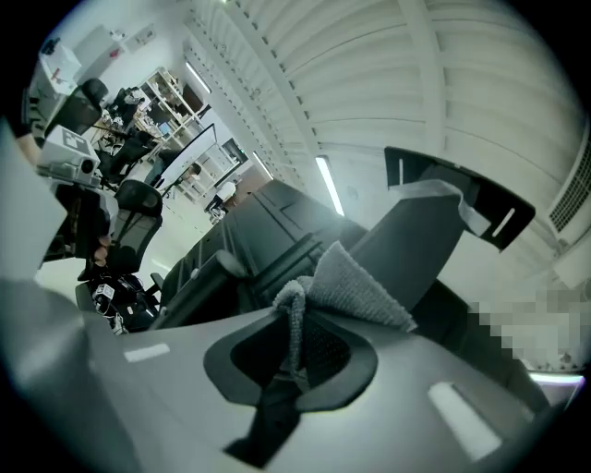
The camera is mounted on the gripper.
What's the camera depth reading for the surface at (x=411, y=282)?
About 3.5 inches.
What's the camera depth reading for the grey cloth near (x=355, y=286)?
About 3.5 inches.
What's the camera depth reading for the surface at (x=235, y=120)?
About 132.0 inches.
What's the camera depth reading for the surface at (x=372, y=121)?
About 40.4 inches.
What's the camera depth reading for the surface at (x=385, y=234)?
About 4.8 inches.
